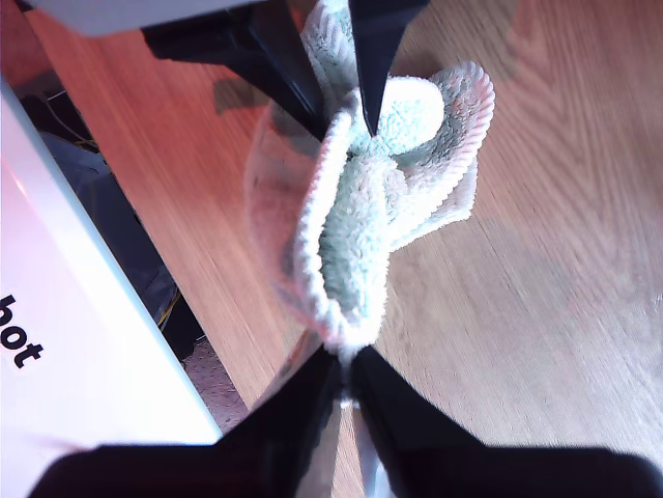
Point (536, 143) or the hem seen at (345, 359): which one is nearer the camera? Answer in a sentence.
Answer: Checking point (536, 143) against the hem seen at (345, 359), the one with less depth is the hem seen at (345, 359).
Is the separation between point (563, 308) and the camera under 16 cm? Write 1 for yes and 0 for no.
Answer: 0
How far from the camera would you say point (346, 327) is? Round it. Tell me briefly.
Answer: In camera coordinates, point (346, 327) has a depth of 12 cm.
